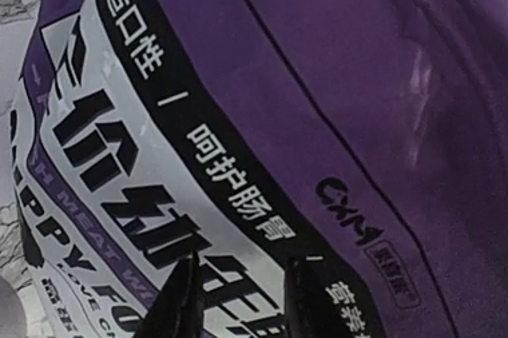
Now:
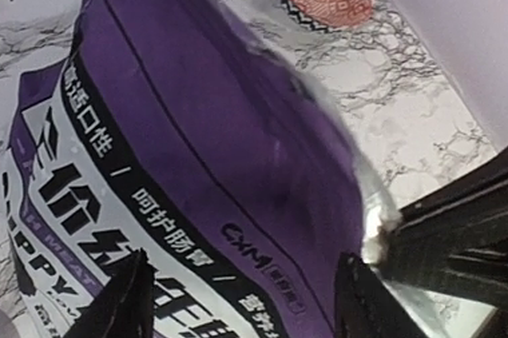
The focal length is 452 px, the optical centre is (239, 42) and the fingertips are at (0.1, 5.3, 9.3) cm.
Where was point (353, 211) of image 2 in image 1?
out of view
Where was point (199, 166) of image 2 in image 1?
[296, 89]
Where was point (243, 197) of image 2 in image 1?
[357, 136]
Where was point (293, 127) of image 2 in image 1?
[452, 22]
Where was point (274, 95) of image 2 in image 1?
out of view
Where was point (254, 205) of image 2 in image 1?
[372, 149]
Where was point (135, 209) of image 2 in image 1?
[190, 155]
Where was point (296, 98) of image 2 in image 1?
out of view
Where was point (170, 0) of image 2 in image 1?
out of view
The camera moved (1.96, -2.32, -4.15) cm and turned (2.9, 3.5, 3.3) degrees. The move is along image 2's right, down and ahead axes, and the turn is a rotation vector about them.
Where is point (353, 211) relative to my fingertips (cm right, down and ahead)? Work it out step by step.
Same point in image 1: out of view, so can't triangulate
Depth ~ 10.2 cm
Right of the camera ~ 2.8 cm
Down from the camera ~ 4.1 cm
Offset = (right, down, depth) - fingertips = (2.8, 4.1, 10.2) - (0.1, 5.3, 9.3) = (2.7, -1.2, 0.9) cm
Between the fingers? maybe
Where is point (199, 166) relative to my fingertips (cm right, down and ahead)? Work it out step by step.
Same point in image 1: (296, 89)
Lens distortion: small
With the camera's turn undone = (296, 89) rotated by (-2.9, -3.5, -3.3) degrees = (272, 109)
Shift in x = 272 - 199 = 73 px
Pixels from centre = 272 - 239 = 33 px
Depth = (focal length * move right - pixels from centre * move ahead) / shift = (452 * 1.96 - 33 * (-4.15)) / 73 = (885.92 - (-136.95)) / 73 = 1022.87 / 73 = 14.0 cm
Right of the camera = (x - centre x) * depth / focal length = (199 - 239) * 14.0 / 452 = -1.2 cm
Down from the camera = (y - centre y) * depth / focal length = (166 - 42) * 14.0 / 452 = 3.8 cm
Offset = (right, down, depth) - fingertips = (-1.2, 3.8, 14.0) - (0.1, 5.3, 9.3) = (-1.3, -1.5, 4.7) cm
Between the fingers? no
